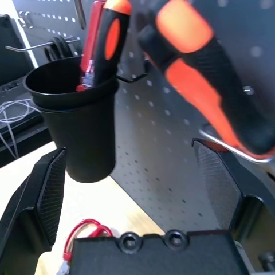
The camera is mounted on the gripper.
As seen in the photo, which lies farther from the camera: the surface at column 55, row 222 or the surface at column 65, row 235? Answer: Looks like the surface at column 65, row 235.
Guess how far the surface at column 29, row 139 is from the lens. A rough figure will do. Answer: Estimated at 28 in.
Measure the surface at column 251, row 240 to the surface at column 65, row 235, straight line. A rough figure will do. Answer: About 16 in apart.
What's the distance from my viewpoint to the surface at column 138, row 218? A rough figure will do. Answer: Estimated at 17 in.
Checking: how far is the surface at column 105, row 29 from my camera right now? A rough figure will do. Answer: The surface at column 105, row 29 sits about 7 in away.
Please determine whether the surface at column 251, row 240 is closer to the camera than the surface at column 112, row 8. Answer: Yes.
What is the distance between the surface at column 138, row 218 and the surface at column 55, row 222, measured point to point? A rough figure will do. Answer: My estimate is 14 in.
